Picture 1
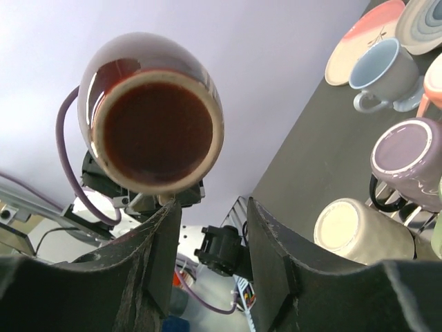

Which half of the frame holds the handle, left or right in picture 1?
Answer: right
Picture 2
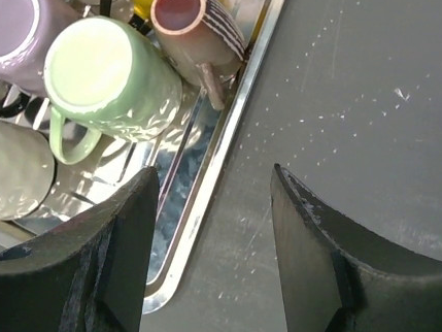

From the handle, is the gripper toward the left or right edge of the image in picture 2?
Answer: right
